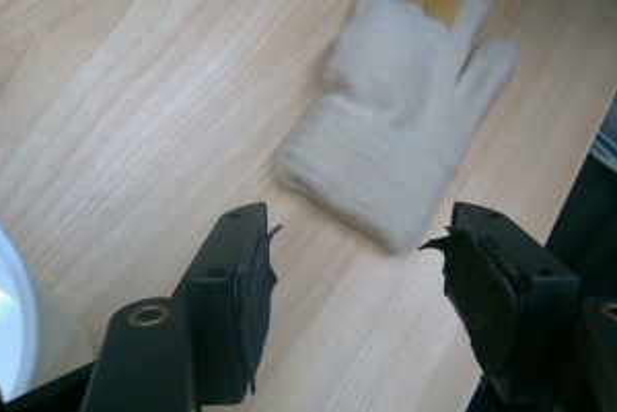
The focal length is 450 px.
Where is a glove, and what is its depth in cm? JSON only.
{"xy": [375, 149], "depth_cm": 22.0}
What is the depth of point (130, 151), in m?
0.199
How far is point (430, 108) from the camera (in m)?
0.249
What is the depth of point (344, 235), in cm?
21.7
